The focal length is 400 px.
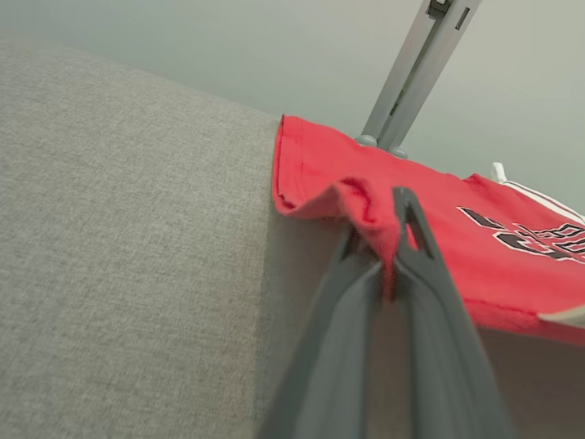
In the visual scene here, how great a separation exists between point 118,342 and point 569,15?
702 millimetres

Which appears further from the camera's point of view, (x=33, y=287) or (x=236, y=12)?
(x=236, y=12)

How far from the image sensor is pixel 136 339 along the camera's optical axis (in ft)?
0.61

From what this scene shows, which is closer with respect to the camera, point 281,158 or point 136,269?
point 136,269

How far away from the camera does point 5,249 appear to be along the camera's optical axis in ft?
0.66

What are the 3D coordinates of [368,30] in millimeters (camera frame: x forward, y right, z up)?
(567, 113, 285)

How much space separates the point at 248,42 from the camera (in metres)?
0.60

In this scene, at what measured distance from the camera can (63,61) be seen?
337mm

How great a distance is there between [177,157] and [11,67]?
0.470 feet

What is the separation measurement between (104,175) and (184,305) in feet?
0.32

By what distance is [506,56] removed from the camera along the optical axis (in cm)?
57.2

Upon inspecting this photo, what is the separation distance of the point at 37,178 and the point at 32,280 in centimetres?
6.7

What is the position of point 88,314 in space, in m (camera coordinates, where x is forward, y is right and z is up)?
(0.189, -0.083, -0.039)

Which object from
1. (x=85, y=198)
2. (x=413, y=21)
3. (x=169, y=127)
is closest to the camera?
(x=85, y=198)

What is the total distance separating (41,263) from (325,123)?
0.53 metres

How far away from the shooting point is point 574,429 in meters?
0.20

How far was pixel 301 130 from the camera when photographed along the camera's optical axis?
1.183 ft

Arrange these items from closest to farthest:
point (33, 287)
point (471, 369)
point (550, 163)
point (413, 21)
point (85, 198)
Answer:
point (471, 369)
point (33, 287)
point (85, 198)
point (413, 21)
point (550, 163)

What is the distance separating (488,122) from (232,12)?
46.0 cm

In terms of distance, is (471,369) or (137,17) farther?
(137,17)

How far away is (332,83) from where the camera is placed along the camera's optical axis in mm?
628

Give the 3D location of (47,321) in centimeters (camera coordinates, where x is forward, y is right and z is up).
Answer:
(18.3, -9.6, -4.0)

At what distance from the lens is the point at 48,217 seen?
21.9cm
